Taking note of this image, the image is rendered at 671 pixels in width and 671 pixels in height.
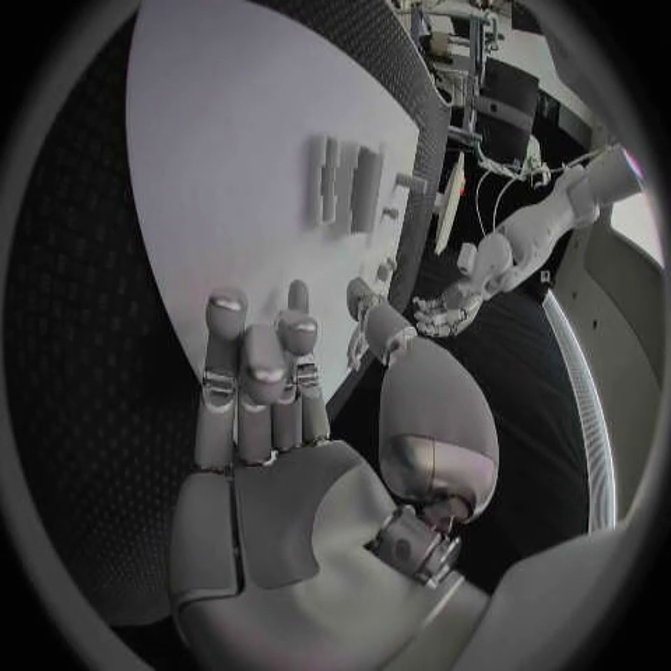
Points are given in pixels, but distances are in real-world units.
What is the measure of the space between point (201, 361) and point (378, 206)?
24.2 cm

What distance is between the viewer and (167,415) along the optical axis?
0.327 feet

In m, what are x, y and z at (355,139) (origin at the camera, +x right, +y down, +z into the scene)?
(0.024, -0.151, 0.143)

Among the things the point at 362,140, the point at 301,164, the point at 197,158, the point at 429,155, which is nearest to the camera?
the point at 197,158

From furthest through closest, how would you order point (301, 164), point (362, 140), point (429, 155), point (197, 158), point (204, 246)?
point (429, 155), point (362, 140), point (301, 164), point (204, 246), point (197, 158)

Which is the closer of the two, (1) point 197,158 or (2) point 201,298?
(1) point 197,158

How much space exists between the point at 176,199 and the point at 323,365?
234 mm

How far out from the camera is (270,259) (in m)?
0.129

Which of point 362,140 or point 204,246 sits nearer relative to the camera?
point 204,246

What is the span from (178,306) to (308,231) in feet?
0.355

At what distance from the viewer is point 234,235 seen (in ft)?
0.323

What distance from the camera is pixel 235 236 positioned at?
9.9 centimetres

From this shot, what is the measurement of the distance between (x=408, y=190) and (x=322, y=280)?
0.272 meters

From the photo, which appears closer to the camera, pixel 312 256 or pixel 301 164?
pixel 301 164

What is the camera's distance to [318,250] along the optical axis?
16.8cm

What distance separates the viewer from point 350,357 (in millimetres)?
345

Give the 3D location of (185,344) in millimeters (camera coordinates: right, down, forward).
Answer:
(-89, 5, 95)

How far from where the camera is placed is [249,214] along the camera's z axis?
0.331ft

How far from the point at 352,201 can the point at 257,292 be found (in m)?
0.108

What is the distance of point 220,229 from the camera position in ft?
0.294

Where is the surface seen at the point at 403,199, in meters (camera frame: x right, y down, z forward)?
(0.133, -0.201, 0.300)

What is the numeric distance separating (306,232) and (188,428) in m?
0.162

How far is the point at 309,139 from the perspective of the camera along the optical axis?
0.356ft
